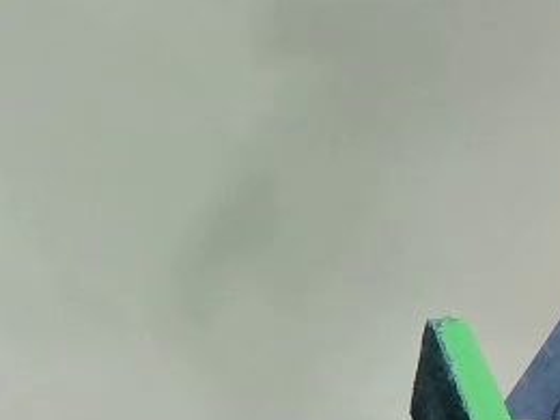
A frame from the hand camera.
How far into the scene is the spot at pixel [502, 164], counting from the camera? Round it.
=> 38 centimetres
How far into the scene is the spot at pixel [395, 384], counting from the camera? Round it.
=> 41 centimetres
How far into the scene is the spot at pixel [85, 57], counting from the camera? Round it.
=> 34 centimetres
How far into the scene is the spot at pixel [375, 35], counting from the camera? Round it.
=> 36 centimetres
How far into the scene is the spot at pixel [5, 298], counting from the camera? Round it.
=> 36 centimetres
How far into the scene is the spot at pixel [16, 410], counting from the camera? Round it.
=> 37 centimetres
